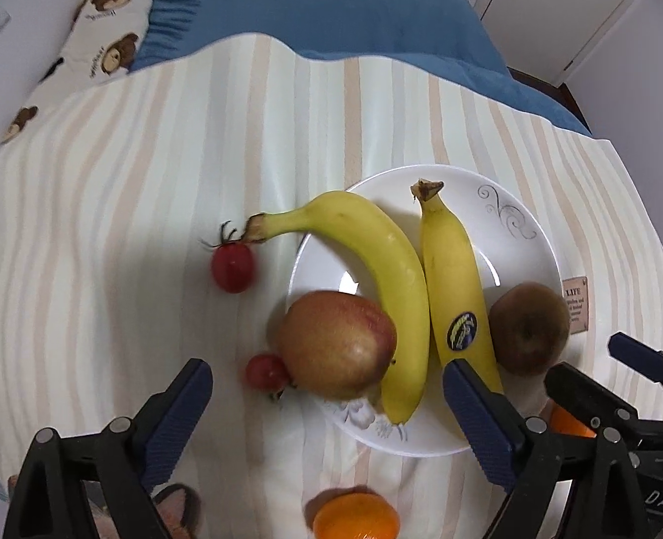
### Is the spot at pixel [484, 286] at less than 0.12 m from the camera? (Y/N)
N

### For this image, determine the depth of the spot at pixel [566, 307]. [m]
The camera is 0.156 m from the spot at pixel [566, 307].

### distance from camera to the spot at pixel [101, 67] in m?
Roughly 0.526 m.

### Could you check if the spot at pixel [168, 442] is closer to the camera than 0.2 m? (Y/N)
Y

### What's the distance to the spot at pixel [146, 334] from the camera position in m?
Close to 0.158 m.

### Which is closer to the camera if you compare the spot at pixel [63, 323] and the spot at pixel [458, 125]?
Looks like the spot at pixel [63, 323].

